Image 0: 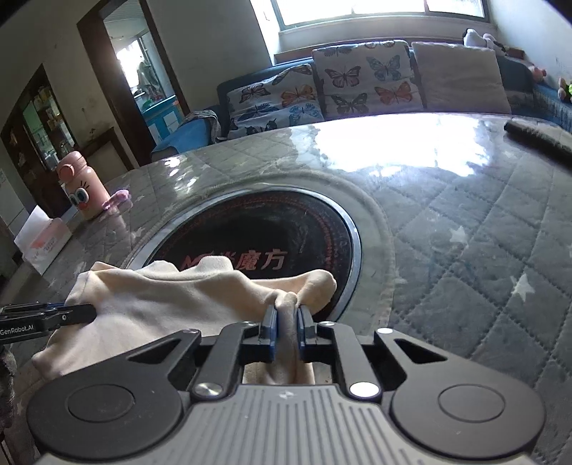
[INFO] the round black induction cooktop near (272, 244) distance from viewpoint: 0.250 m
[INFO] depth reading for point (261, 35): 1.415 m
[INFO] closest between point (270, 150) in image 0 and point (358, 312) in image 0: point (358, 312) in image 0
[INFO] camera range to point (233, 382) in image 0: 0.062 m
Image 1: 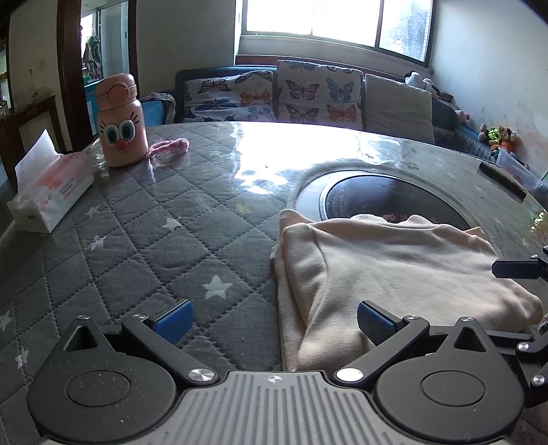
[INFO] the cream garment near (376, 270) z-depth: 0.200 m
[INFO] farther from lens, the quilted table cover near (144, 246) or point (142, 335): the quilted table cover near (144, 246)
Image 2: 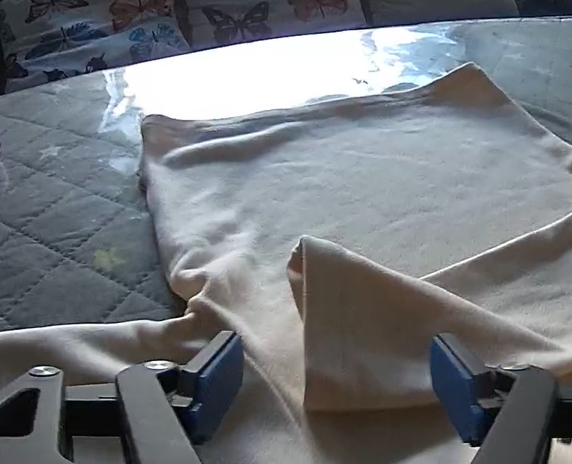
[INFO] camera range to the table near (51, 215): 0.315 m
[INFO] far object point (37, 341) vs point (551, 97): point (551, 97)
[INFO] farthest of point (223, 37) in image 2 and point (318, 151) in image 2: point (223, 37) in image 2
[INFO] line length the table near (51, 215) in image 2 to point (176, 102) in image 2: 0.174 m
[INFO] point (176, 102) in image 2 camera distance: 0.444 m
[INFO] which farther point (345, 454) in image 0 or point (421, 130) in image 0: point (421, 130) in image 0
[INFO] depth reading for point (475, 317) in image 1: 0.153 m
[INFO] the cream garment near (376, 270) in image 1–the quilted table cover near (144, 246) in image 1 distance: 0.215 m
